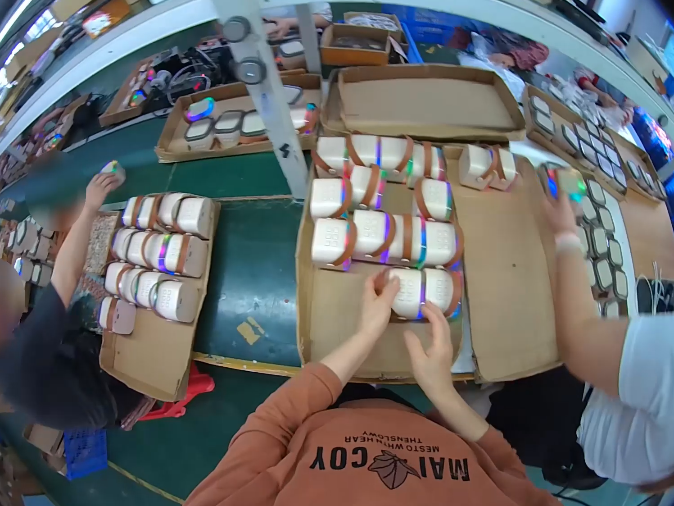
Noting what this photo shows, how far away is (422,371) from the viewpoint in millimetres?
363

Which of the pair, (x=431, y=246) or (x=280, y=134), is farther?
(x=431, y=246)

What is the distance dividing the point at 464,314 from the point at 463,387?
245 mm

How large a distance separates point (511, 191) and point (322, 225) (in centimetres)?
51.5

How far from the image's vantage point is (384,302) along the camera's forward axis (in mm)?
433

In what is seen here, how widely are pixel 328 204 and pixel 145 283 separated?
458 millimetres

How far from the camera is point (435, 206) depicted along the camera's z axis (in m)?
0.517

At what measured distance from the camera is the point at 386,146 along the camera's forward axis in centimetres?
57.2

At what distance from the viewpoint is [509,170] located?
54.5cm

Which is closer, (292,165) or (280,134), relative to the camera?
(280,134)

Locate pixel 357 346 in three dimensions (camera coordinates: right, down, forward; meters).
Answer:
(0.032, 0.139, 0.398)

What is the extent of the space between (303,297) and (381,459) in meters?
0.362

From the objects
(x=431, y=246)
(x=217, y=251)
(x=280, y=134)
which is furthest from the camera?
(x=217, y=251)

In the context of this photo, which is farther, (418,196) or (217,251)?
(217,251)

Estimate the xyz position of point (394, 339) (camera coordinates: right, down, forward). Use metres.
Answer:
(0.114, 0.169, 0.517)

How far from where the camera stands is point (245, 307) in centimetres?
58.7

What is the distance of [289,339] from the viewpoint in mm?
566

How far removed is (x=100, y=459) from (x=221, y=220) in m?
1.811

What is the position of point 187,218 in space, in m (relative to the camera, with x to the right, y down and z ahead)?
(-0.343, -0.083, 0.572)

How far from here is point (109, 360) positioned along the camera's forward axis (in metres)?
0.522

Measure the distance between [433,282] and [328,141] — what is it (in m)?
0.364

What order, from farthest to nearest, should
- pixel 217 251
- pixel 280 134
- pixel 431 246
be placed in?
pixel 217 251
pixel 431 246
pixel 280 134

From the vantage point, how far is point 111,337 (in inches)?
21.35
